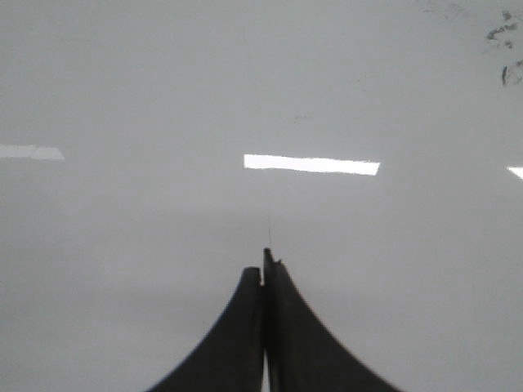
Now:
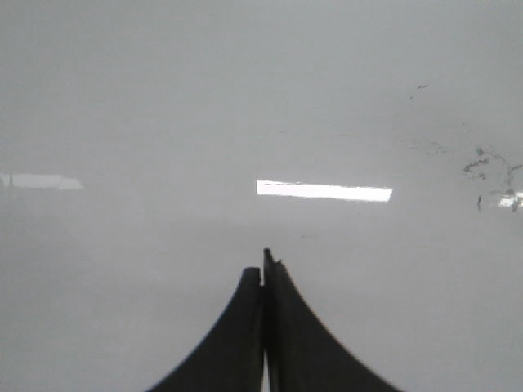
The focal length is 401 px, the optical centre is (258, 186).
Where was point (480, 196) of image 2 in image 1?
[505, 67]
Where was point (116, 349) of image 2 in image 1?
[75, 251]
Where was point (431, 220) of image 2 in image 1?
[448, 96]
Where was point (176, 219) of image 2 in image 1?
[144, 96]
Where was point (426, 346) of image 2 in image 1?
[438, 240]
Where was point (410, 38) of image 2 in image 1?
out of view
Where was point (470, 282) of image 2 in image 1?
[491, 167]
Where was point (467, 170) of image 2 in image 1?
[491, 37]
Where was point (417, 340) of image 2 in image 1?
[428, 233]
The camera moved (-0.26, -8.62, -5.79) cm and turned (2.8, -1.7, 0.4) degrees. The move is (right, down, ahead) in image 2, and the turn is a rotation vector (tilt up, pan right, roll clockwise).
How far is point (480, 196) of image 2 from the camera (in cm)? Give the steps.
Same point in image 1: (505, 67)
Lens distortion: small
With the camera's turn undone = (505, 67) rotated by (-2.8, 1.7, -0.4) degrees = (517, 84)
Shift in y = 84 - 196 = -112 px
Pixels from centre = 84 - 186 = -102 px
Depth = (focal length × move down - pixels from centre × move ahead) / shift = (401 × (-8.62) - (-102) × (-5.79)) / (-112) = (-3456.62 - 590.58) / (-112) = -4047.2 / (-112) = 36.1 cm
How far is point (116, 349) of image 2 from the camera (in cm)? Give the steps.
Same point in image 1: (75, 251)
Lens distortion: small
With the camera's turn undone = (75, 251) rotated by (-2.8, 1.7, -0.4) degrees = (88, 272)
Shift in y = 272 - 349 = -77 px
Pixels from centre = 272 - 186 = 86 px
Depth = (focal length × move down - pixels from centre × move ahead) / shift = (401 × (-8.62) - 86 × (-5.79)) / (-77) = (-3456.62 - (-497.94)) / (-77) = -2958.68 / (-77) = 38.4 cm
